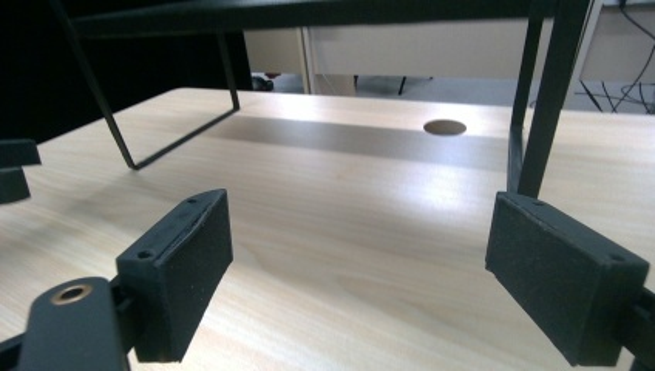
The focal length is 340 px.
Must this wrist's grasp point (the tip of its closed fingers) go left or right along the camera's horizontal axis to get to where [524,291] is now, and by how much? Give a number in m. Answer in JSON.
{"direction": "right", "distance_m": 0.041}

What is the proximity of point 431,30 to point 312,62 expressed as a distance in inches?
24.13

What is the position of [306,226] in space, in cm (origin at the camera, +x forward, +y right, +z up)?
(32.3, -1.9, -3.8)

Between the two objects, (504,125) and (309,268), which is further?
(504,125)

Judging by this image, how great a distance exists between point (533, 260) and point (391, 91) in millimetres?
2291

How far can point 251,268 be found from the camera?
283 mm

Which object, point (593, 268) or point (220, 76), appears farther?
point (220, 76)

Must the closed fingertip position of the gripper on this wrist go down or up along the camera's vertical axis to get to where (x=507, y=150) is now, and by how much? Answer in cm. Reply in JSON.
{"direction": "up", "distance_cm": 5.1}

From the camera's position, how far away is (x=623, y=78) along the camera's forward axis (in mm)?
1228

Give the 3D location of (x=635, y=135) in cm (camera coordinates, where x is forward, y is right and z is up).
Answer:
(40.0, 37.1, 6.2)

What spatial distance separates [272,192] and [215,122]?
0.253m

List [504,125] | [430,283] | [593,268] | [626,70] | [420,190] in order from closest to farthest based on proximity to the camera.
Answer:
[593,268]
[430,283]
[420,190]
[504,125]
[626,70]

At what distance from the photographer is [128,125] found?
0.585 metres

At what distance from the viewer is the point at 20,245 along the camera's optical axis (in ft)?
1.107

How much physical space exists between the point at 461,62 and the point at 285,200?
1317mm

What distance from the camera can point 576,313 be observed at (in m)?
0.069

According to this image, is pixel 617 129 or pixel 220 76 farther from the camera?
pixel 220 76

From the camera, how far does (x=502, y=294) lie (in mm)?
238

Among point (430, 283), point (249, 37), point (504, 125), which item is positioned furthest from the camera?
point (249, 37)

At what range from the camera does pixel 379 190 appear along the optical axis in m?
0.359

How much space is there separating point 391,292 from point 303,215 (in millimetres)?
125

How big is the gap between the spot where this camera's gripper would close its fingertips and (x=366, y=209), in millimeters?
224

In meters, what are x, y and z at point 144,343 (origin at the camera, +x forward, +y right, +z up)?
(0.069, -0.038, -0.032)

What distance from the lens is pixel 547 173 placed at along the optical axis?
35.3 cm

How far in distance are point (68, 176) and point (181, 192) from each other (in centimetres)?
19.0

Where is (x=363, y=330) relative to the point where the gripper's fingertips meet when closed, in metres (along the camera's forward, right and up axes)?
(0.113, 0.016, -0.088)

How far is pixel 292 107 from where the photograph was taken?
0.605 metres
